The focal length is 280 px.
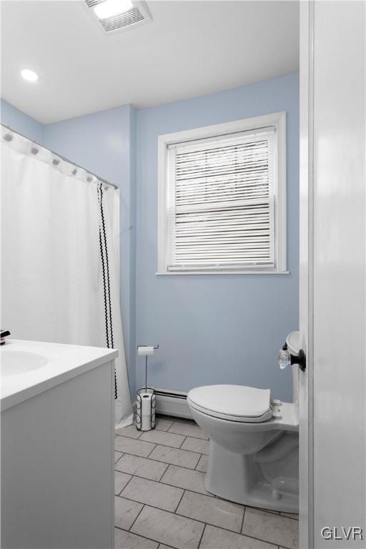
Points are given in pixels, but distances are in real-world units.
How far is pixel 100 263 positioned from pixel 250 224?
118 cm

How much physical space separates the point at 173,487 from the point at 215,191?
1.96 meters

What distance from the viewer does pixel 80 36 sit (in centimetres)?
169

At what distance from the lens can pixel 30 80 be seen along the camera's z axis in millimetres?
2074

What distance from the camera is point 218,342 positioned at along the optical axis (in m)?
2.16

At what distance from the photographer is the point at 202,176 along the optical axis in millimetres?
2289

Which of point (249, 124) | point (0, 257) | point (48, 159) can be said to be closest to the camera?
point (0, 257)

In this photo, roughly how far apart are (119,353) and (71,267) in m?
0.78

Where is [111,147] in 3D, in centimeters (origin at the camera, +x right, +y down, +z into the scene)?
(-61, -108, 240)

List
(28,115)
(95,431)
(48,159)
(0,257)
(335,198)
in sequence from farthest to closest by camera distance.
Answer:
(28,115)
(48,159)
(0,257)
(95,431)
(335,198)

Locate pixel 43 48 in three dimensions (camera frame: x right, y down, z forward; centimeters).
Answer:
(-89, -143, 179)

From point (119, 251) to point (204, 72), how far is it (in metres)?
1.46

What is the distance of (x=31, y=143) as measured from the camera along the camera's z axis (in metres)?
1.54

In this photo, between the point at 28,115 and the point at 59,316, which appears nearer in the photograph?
the point at 59,316

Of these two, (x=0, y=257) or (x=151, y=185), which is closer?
(x=0, y=257)

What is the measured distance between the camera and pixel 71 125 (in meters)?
2.57

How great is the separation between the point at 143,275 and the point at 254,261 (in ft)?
3.04

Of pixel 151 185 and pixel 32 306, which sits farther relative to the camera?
pixel 151 185

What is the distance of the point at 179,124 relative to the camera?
2.31 metres

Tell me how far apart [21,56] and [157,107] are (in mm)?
999

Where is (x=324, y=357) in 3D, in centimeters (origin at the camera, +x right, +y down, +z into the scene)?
(25, 15, 50)

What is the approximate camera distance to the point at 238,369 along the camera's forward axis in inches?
82.7

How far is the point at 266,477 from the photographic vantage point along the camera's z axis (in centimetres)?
146
